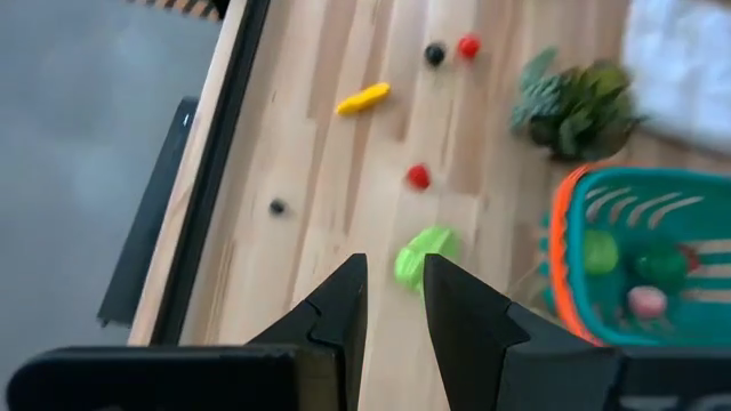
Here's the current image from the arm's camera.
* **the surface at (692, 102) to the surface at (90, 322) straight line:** 146.2 cm
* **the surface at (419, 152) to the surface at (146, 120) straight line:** 115.8 cm
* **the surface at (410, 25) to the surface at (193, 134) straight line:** 28.1 cm
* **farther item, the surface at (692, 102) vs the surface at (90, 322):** The surface at (90, 322)
